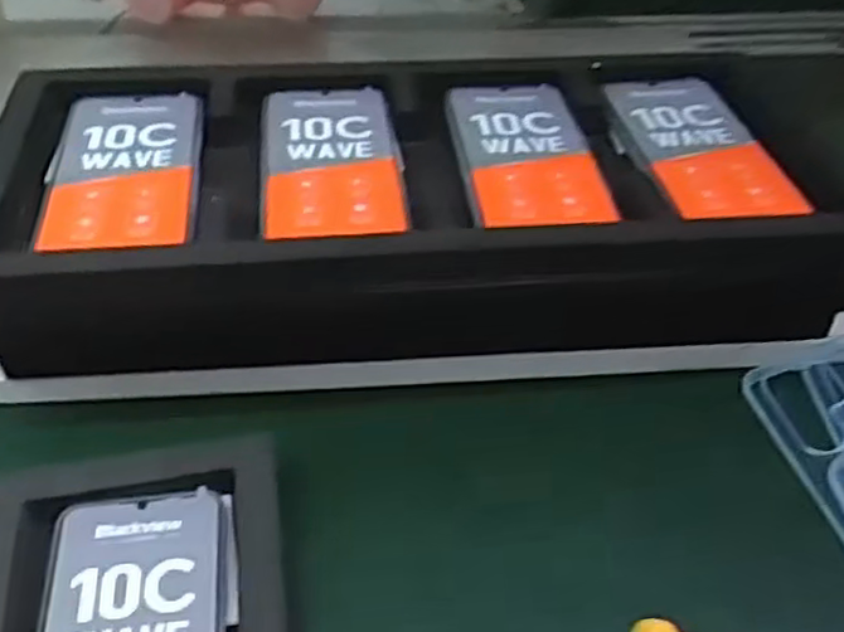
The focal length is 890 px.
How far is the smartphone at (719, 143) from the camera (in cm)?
53.3
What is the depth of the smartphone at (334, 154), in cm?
52.2
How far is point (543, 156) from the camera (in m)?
0.524
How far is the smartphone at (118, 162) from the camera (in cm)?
50.6
